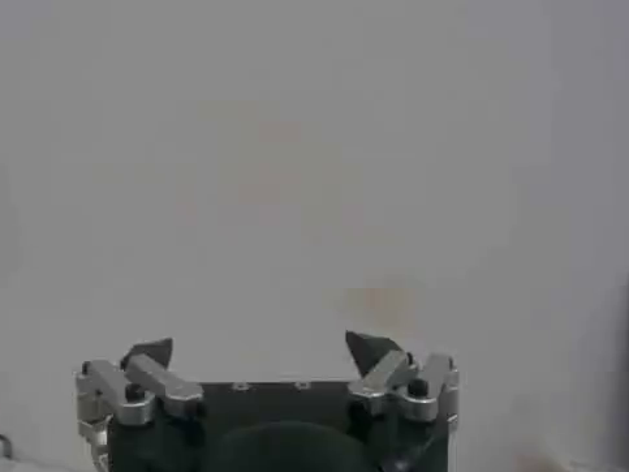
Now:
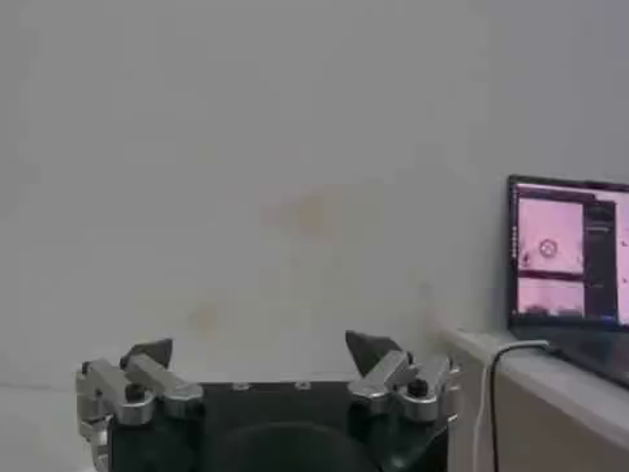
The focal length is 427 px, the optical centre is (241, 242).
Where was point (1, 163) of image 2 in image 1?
[60, 225]
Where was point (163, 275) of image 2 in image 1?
[214, 359]
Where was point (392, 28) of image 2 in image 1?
[491, 99]
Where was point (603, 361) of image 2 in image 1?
out of view
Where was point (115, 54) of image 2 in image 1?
[183, 120]
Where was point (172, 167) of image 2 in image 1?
[234, 241]
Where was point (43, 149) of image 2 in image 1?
[102, 213]
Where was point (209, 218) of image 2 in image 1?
[269, 300]
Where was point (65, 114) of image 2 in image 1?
[128, 178]
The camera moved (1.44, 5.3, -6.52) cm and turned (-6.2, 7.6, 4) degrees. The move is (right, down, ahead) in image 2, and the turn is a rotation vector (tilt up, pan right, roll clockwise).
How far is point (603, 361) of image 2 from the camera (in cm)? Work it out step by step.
Same point in image 1: out of view, so can't triangulate
Depth ≈ 50.7 cm
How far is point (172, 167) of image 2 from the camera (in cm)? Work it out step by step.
Same point in image 1: (234, 241)
Lens distortion: small
Corrected for the turn = (234, 241) rotated by (6.2, -7.6, -4) degrees = (175, 197)
Disparity in y = 197 - 167 = 30 px
Pixels from centre = 197 - 242 = -45 px
Depth = (focal length * move down - pixels from centre * move ahead) / disparity = (427 * 5.3 - (-45) * (-6.52)) / 30 = (2263.1 - 293.4) / 30 = 1969.7 / 30 = 65.7 cm
